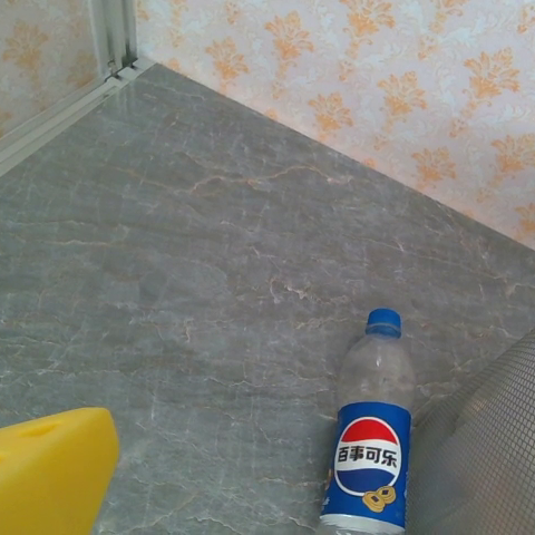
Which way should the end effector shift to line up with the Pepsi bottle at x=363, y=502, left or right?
Right.
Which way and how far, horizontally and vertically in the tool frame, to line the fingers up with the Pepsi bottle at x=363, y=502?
Right by 20 mm / down by 185 mm.
